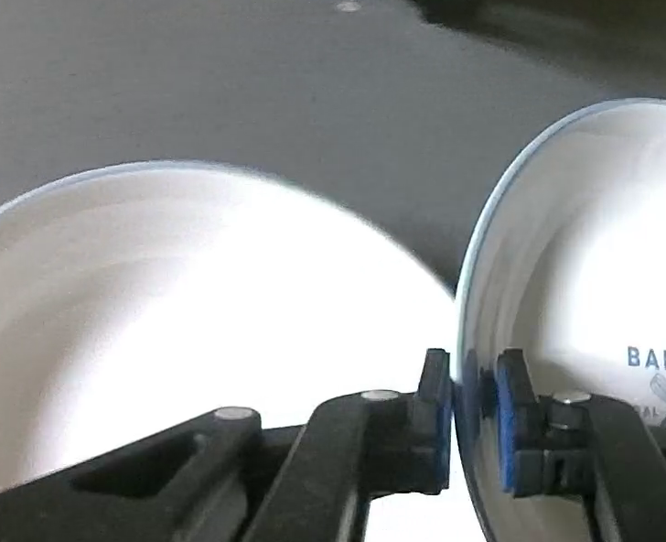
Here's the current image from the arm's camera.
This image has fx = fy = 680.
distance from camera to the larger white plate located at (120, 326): 21.3 centimetres.
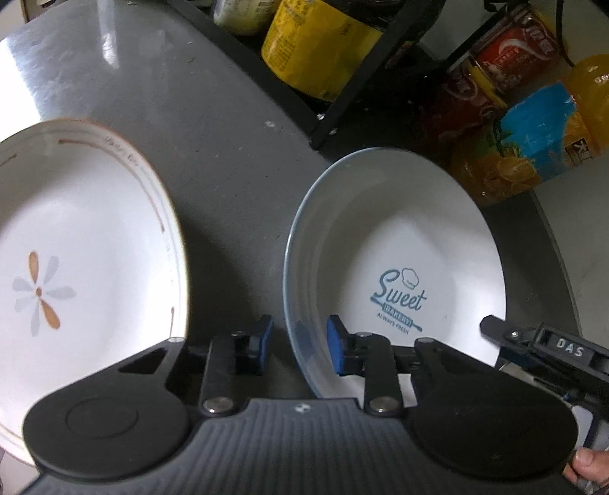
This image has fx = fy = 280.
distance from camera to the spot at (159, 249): 13.0 centimetres.
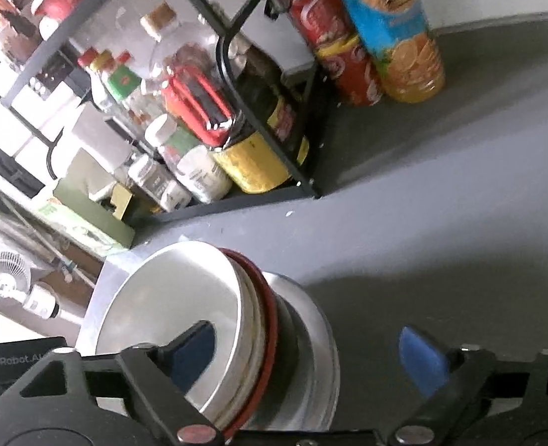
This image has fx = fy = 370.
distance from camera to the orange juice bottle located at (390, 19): 33.1 centimetres.
